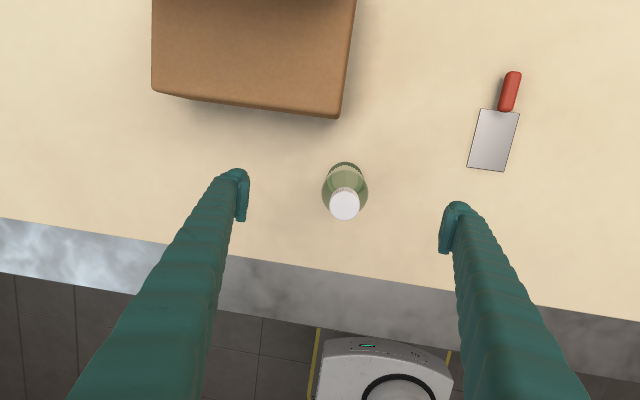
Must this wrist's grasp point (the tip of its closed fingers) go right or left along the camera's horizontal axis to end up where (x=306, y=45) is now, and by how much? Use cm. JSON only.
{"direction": "left", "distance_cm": 3.8}

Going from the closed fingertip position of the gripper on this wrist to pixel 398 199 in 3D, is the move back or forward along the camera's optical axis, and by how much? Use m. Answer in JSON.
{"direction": "forward", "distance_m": 0.133}

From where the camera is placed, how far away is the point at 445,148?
16.31 inches

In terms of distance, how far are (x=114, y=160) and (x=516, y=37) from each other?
59.1 centimetres

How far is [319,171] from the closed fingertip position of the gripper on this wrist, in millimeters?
144

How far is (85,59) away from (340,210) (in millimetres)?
446

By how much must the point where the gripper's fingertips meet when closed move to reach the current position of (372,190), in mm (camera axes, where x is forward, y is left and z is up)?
(133, -53, 21)

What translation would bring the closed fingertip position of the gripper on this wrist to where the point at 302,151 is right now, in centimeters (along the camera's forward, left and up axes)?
(13.0, 4.9, 7.7)

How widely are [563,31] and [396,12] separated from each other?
0.209m

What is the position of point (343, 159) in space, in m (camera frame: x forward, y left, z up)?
(0.429, -0.034, 0.058)

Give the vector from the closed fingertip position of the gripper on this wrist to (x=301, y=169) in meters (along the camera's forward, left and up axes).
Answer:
(0.135, 0.051, 0.052)

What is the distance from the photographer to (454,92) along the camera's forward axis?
1.307 ft

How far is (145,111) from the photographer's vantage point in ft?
1.440

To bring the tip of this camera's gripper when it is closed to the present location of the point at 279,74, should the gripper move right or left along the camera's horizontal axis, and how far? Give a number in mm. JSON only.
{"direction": "left", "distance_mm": 68}

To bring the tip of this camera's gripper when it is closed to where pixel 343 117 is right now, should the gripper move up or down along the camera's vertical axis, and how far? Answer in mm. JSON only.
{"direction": "up", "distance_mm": 123}

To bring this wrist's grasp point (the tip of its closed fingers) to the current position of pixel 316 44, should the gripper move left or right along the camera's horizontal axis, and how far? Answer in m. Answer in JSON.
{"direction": "left", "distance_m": 0.028}

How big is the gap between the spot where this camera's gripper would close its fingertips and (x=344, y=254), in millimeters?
176

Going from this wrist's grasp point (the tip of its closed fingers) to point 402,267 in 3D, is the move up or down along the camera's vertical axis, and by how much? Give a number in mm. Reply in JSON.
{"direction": "down", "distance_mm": 97}

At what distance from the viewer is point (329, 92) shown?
32.6cm

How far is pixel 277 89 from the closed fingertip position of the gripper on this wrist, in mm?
150
